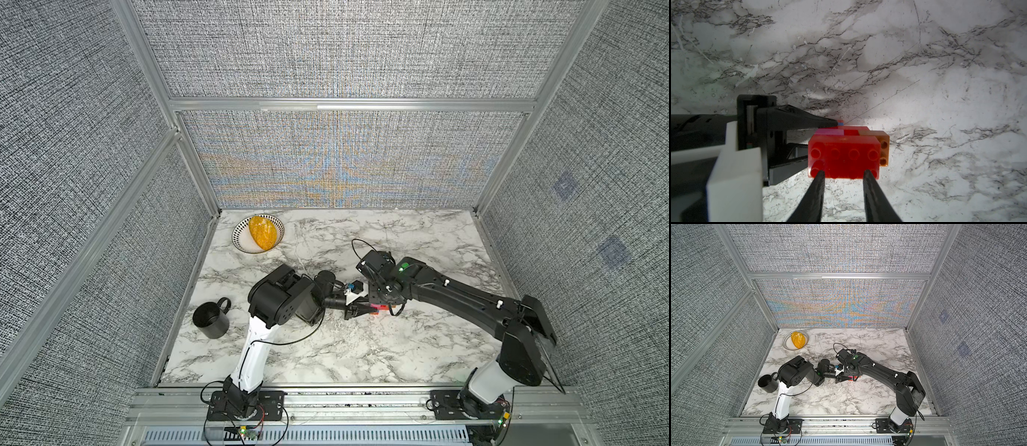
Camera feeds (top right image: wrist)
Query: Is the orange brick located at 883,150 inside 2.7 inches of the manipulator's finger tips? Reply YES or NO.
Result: YES.
